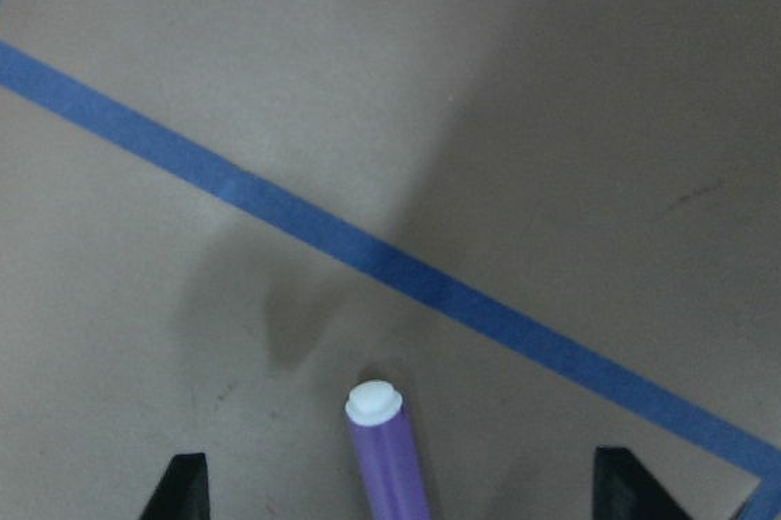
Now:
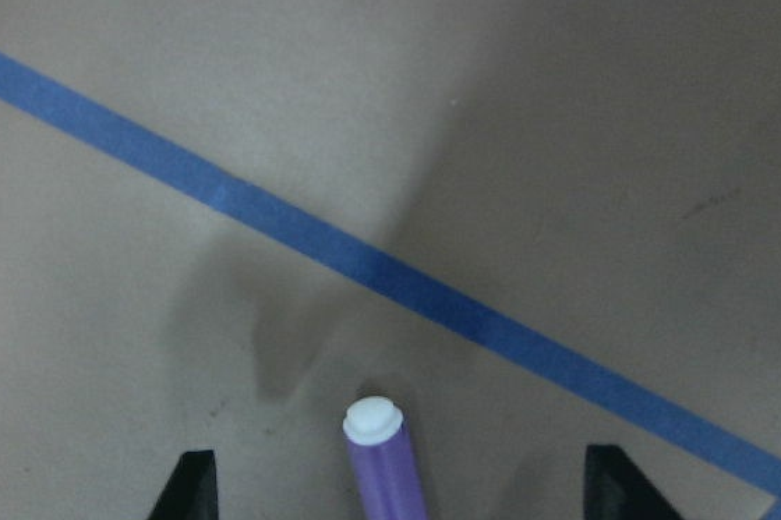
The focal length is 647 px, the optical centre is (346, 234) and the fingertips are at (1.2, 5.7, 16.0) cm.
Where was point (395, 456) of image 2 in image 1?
[395, 437]
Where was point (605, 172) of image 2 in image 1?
[595, 165]
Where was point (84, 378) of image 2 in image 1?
[98, 363]
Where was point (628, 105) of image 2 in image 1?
[618, 101]
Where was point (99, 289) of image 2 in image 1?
[113, 278]
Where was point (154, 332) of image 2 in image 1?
[165, 319]
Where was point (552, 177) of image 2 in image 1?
[545, 170]
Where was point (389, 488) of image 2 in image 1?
[390, 468]
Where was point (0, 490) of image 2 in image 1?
[17, 472]
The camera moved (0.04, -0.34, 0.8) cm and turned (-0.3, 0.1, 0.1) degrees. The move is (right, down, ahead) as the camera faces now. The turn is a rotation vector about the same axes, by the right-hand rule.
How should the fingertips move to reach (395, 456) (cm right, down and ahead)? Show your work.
Same point in image 1: (395, 437)
Lens distortion: small
With the camera's turn undone = (395, 437) rotated by (0.3, -0.1, -0.1) degrees = (394, 433)
Parallax in y = 433 − 456 = -23 px
Pixels from centre = 433 − 234 = 199 px
Depth = (focal length × move down − pixels from centre × move ahead) / parallax = (647 × (-0.34) − 199 × 0.8) / (-23) = (-219.98 − 159.2) / (-23) = -379.18 / (-23) = 16.5 cm
Right of the camera = (x − centre x) × depth / focal length = (395 − 346) × 16.5 / 647 = 1.2 cm
Down from the camera = (y − centre y) × depth / focal length = (456 − 234) × 16.5 / 647 = 5.7 cm
Offset = (right, down, depth) − fingertips = (1.2, 5.7, 16.5) − (1.2, 5.7, 16.0) = (0.0, 0.0, 0.5) cm
Would closing now pinch that exact spot? yes
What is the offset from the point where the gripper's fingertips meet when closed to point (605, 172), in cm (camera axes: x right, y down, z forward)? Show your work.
Same point in image 1: (595, 165)
Lens distortion: small
With the camera's turn undone = (595, 165) rotated by (0.3, -0.1, -0.1) degrees = (594, 161)
Parallax in x = 594 − 605 = -11 px
Pixels from centre = 594 − 346 = 248 px
Depth = (focal length × move right − pixels from centre × move ahead) / parallax = (647 × 0.04 − 248 × 0.8) / (-11) = (25.88 − 198.4) / (-11) = -172.52 / (-11) = 15.7 cm
Right of the camera = (x − centre x) × depth / focal length = (605 − 346) × 15.7 / 647 = 6.3 cm
Down from the camera = (y − centre y) × depth / focal length = (172 − 234) × 15.7 / 647 = -1.5 cm
Offset = (right, down, depth) − fingertips = (6.3, -1.5, 15.7) − (1.2, 5.7, 16.0) = (5.1, -7.2, -0.3) cm
Would closing now pinch that exact spot? no
